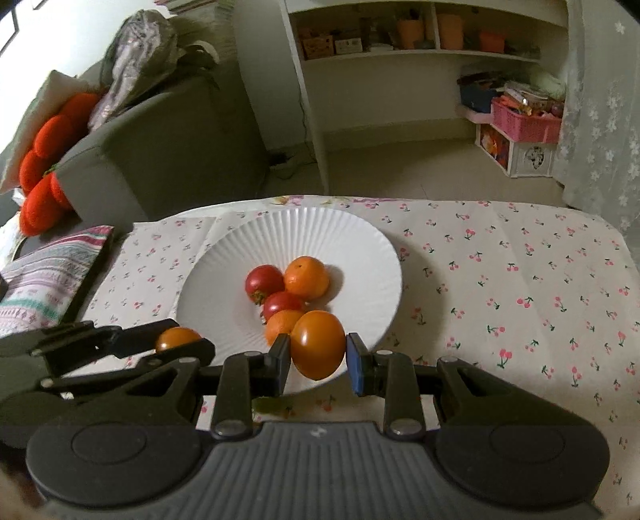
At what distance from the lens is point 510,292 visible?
248 millimetres

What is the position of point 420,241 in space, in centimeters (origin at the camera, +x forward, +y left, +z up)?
(31.8, -11.4, 3.4)

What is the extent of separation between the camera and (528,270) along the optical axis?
257mm

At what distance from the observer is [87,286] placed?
389 millimetres

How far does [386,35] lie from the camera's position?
2.654ft

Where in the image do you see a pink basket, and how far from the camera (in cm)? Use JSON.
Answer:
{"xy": [524, 120], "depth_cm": 71.6}

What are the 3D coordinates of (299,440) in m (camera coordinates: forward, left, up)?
(0.053, 0.004, -0.034)

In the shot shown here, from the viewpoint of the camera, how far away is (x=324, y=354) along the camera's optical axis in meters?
0.13

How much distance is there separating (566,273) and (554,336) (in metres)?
0.09

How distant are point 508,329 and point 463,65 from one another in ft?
4.05

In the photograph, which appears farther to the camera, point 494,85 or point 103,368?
point 494,85

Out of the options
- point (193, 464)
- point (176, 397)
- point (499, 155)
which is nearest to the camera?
point (193, 464)

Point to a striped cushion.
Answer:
(44, 280)

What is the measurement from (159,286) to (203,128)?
1.543 feet

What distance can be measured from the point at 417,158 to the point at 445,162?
0.380ft

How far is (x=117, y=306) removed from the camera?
0.35 meters

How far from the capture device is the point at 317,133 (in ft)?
2.78

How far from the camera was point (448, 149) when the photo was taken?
111.4 cm

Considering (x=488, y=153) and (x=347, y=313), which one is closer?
(x=347, y=313)

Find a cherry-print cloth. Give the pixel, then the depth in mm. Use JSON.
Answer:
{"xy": [520, 280], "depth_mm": 253}
